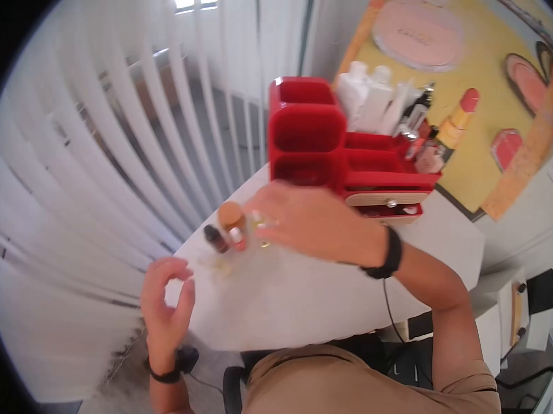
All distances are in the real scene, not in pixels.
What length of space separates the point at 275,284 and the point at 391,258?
0.831 ft

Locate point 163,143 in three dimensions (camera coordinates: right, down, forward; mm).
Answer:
(-363, -204, 585)

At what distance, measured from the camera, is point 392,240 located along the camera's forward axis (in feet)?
0.726

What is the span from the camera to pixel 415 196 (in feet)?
1.243

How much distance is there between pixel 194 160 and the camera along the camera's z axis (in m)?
0.759

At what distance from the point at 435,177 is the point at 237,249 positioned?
17.31 inches

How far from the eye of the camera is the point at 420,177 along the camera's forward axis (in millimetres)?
345

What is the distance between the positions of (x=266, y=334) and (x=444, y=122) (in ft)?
3.004

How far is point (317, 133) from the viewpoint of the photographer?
318mm

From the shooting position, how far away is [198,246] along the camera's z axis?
16.98 inches

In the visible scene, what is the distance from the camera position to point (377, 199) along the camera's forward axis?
0.378 m

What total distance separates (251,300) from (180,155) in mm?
548

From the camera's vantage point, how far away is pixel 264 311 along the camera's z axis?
383mm

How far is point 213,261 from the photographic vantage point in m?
0.415

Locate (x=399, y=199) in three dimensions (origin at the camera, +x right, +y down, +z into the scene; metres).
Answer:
(0.250, -0.018, 0.382)

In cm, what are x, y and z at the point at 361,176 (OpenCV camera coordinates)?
(14.4, -5.3, 34.1)
